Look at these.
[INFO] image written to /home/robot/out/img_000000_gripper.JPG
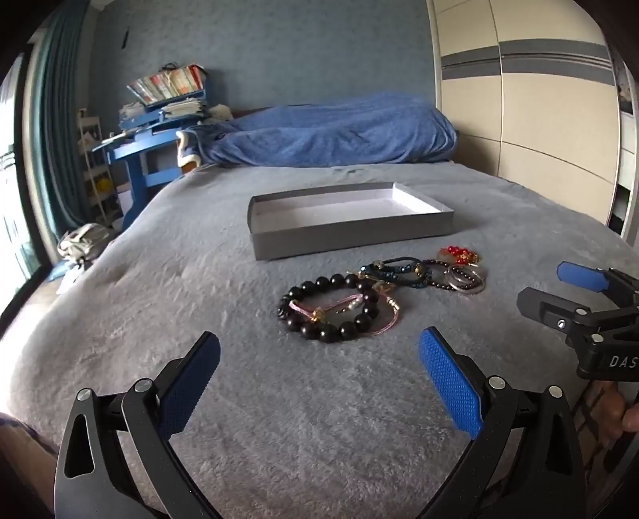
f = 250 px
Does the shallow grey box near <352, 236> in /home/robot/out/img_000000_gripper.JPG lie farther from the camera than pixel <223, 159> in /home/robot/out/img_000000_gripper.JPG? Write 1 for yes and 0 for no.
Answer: 0
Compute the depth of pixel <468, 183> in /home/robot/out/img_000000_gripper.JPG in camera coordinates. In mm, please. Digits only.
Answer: 690
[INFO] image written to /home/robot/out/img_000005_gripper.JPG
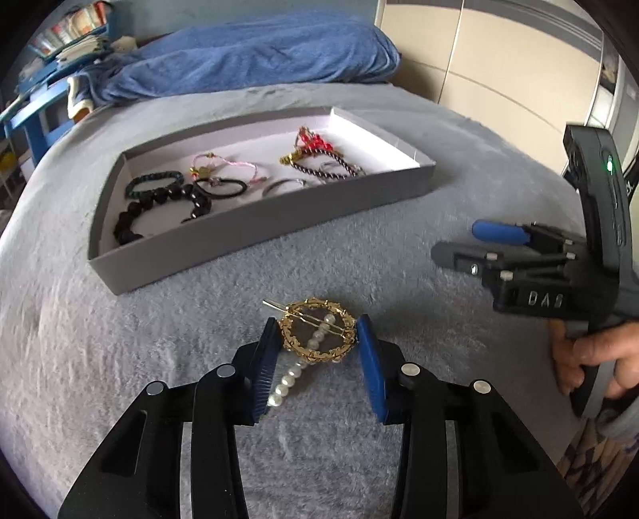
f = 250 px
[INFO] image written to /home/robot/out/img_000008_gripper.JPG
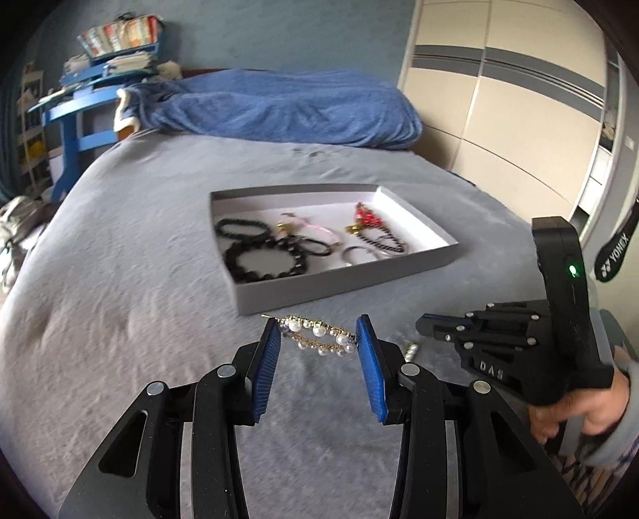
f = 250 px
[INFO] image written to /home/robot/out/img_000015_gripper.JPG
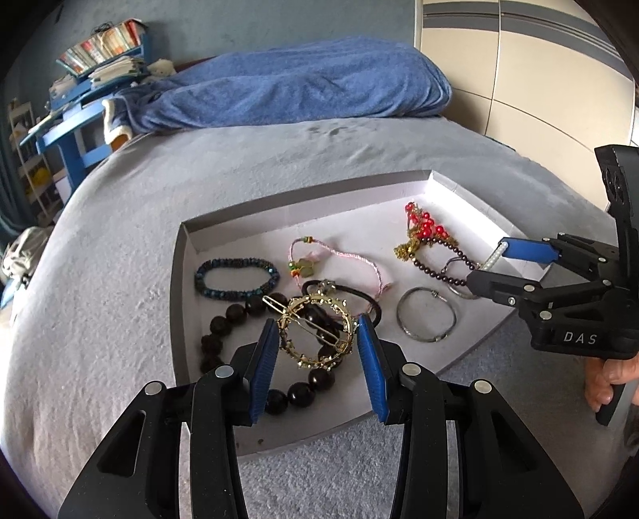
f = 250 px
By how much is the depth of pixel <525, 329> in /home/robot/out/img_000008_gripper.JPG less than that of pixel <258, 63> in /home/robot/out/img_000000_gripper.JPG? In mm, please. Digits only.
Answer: 1233
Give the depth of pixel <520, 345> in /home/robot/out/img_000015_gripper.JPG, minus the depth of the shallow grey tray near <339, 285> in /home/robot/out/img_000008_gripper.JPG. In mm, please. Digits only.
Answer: -89
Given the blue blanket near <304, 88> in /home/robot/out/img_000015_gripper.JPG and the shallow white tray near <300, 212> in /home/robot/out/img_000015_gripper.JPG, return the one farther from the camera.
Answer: blue blanket
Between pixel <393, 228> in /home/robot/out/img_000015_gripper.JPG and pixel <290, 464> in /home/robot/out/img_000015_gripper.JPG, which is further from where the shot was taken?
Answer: pixel <393, 228> in /home/robot/out/img_000015_gripper.JPG
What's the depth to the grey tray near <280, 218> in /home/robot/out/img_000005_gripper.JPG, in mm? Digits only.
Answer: 156
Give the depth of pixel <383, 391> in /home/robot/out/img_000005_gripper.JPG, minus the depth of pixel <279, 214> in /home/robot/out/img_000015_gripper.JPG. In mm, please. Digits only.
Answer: -159
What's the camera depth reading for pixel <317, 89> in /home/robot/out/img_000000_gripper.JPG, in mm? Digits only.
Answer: 1559
